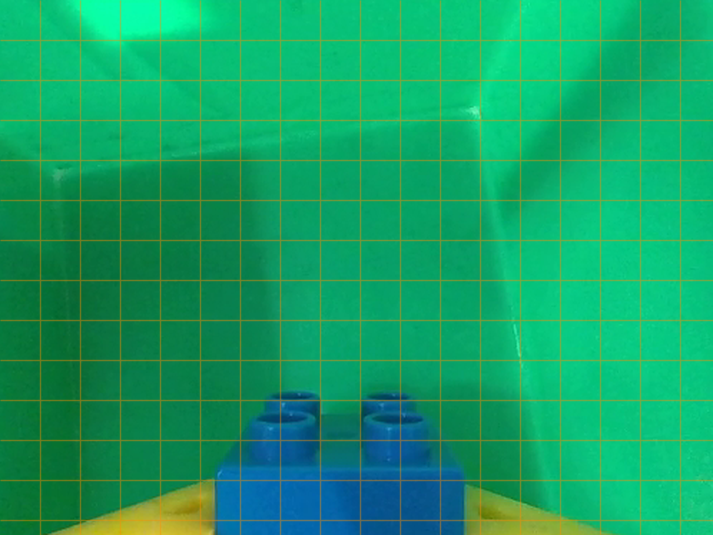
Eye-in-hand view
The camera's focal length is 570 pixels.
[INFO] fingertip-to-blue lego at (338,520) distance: 1.0 inches
